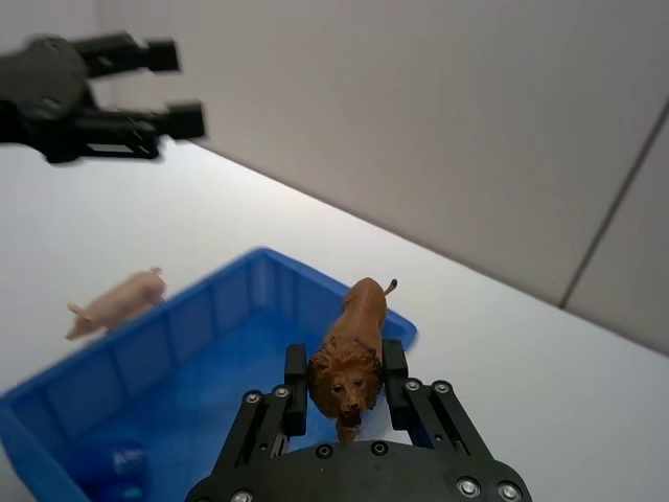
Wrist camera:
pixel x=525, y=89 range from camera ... 41.5 centimetres
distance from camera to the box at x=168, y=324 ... 33.1 centimetres
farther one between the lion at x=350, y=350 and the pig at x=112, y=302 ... the pig
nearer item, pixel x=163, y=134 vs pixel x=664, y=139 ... pixel x=163, y=134
